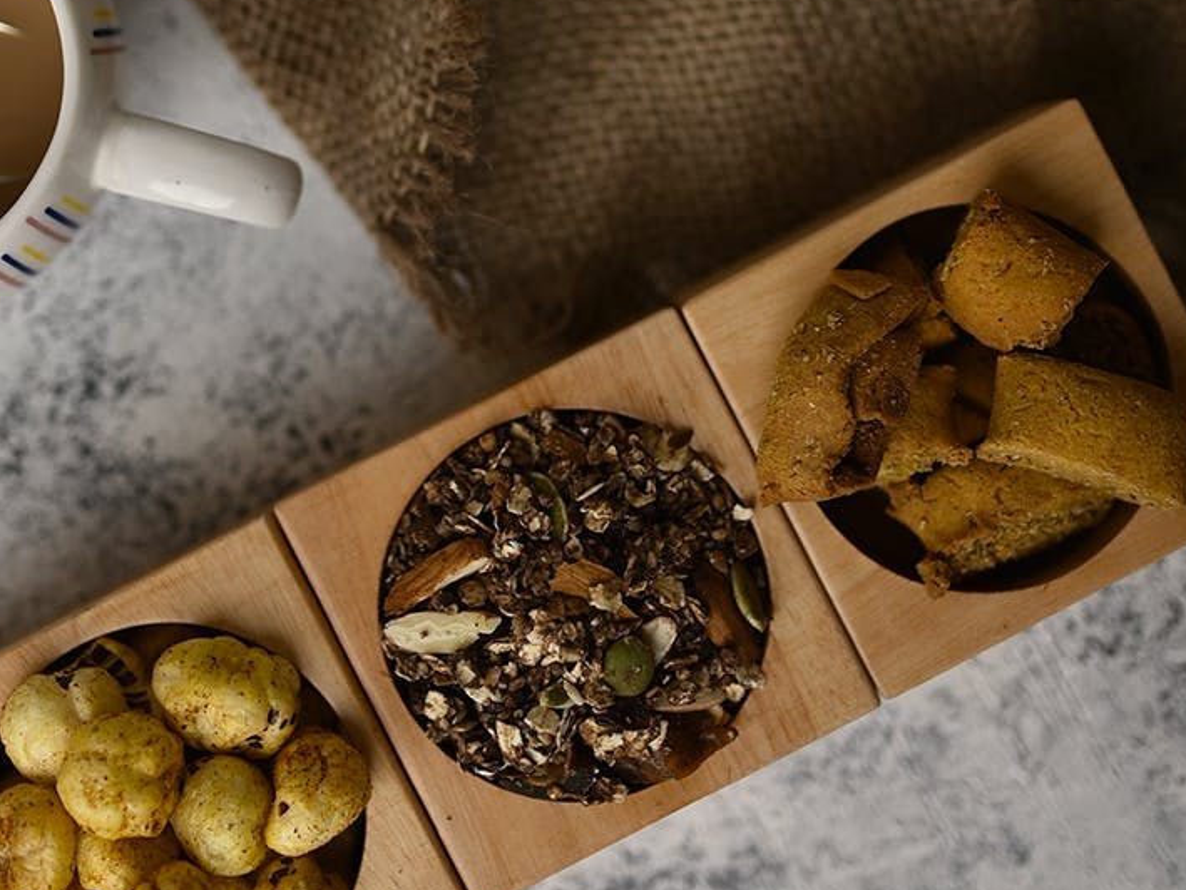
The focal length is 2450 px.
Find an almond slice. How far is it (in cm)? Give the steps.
Position in the image: (439, 631)
Edge pixels: (385, 636), (500, 621)
Size in pixels = √((500 - 385)² + (636 - 621)²) = 116 px
Actual size ≈ 2.2 cm
Distance from the camera = focal length · actual size / size in pixels = 2450 · 2.2 / 116 = 46.5 cm
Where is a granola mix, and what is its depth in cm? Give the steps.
Position in the image: (574, 604)
Edge pixels: (544, 410), (604, 802)
Size in pixels = √((604 - 544)² + (802 - 410)²) = 397 px
Actual size ≈ 7.6 cm
Distance from the camera = focal length · actual size / size in pixels = 2450 · 7.6 / 397 = 46.9 cm
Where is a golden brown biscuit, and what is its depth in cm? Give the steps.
Position in the image: (833, 388)
Edge pixels: (792, 501), (884, 276)
Size in pixels = √((884 - 792)² + (501 - 276)²) = 243 px
Actual size ≈ 4.5 cm
Distance from the camera = focal length · actual size / size in pixels = 2450 · 4.5 / 243 = 45.4 cm
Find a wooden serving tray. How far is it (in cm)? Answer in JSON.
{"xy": [357, 524], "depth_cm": 47.2}
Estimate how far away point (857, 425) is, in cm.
45.8
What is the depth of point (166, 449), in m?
0.52
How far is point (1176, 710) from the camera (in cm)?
53.5
